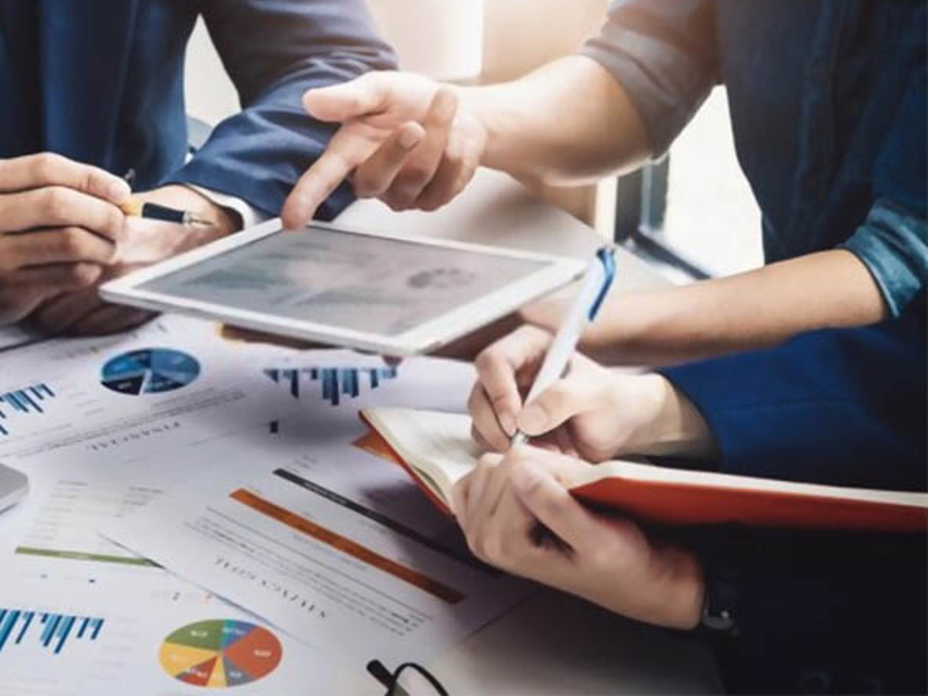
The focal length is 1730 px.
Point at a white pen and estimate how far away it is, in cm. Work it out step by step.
Pixel: (572, 326)
Endpoints: (511, 444), (613, 248)
Size in the image = √((613 - 511)² + (444 - 248)²) = 221 px
Real size ≈ 11.3 cm
Depth = focal length · real size / size in the image = 1730 · 11.3 / 221 = 88.5 cm
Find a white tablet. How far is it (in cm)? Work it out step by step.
Pixel: (345, 286)
Endpoints: (105, 286), (576, 276)
Size in the image = √((576 - 105)² + (286 - 276)²) = 471 px
Real size ≈ 24.3 cm
Depth = focal length · real size / size in the image = 1730 · 24.3 / 471 = 89.3 cm
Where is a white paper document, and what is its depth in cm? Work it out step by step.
Pixel: (326, 546)
Endpoints: (107, 524), (514, 602)
Size in the image = √((514 - 107)² + (602 - 524)²) = 414 px
Real size ≈ 19.9 cm
Depth = focal length · real size / size in the image = 1730 · 19.9 / 414 = 83.2 cm
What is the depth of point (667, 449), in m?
0.839
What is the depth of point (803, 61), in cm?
96.2
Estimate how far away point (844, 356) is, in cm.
81.3
